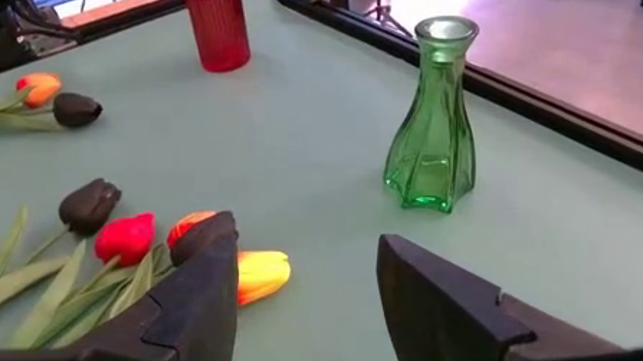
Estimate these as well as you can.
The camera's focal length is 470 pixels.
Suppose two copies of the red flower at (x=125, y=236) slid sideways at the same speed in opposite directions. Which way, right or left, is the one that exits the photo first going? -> Left.
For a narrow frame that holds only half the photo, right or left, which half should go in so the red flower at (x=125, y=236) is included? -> Left.
